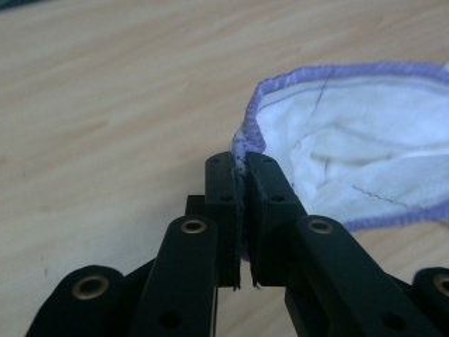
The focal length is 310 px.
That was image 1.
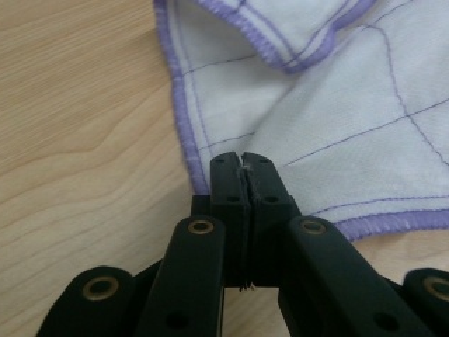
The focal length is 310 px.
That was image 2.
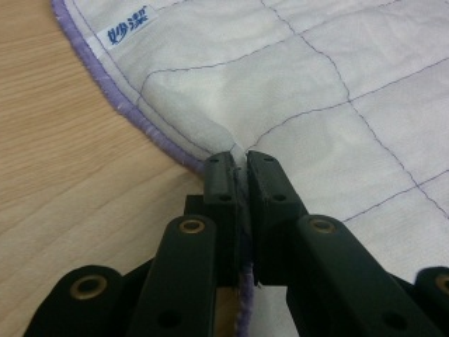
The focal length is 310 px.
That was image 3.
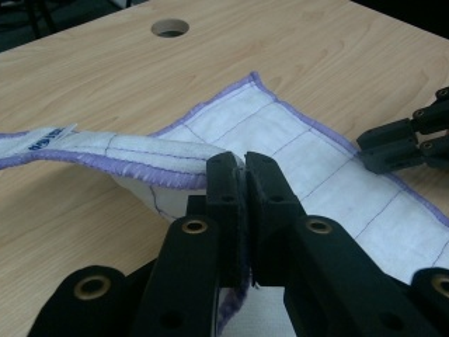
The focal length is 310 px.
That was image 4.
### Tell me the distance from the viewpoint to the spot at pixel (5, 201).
About 227 millimeters

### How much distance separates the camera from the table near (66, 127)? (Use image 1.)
About 219 millimeters

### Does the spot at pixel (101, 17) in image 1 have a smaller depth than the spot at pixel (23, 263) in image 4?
Nope

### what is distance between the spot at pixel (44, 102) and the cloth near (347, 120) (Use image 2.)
About 145 millimeters

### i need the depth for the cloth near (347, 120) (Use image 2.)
About 123 millimeters

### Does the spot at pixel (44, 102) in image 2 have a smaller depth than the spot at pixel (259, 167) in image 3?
Nope

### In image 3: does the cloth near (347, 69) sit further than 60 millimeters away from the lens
Yep

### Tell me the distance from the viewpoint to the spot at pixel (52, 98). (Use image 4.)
About 302 millimeters

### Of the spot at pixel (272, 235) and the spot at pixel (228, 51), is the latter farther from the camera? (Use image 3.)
Yep

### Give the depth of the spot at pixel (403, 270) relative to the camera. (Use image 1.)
About 168 millimeters

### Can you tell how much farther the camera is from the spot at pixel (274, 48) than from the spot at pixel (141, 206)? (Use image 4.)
About 141 millimeters

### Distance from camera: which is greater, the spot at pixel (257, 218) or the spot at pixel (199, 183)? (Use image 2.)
The spot at pixel (199, 183)

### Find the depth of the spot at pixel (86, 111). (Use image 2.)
About 150 millimeters

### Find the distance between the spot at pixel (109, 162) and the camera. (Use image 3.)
About 115 millimeters

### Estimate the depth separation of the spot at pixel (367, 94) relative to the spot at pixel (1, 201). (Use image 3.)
About 35 millimeters

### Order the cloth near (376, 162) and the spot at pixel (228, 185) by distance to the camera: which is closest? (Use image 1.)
The spot at pixel (228, 185)

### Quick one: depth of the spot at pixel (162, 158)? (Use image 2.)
About 140 millimeters

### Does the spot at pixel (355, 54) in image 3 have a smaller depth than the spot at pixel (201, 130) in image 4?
Yep

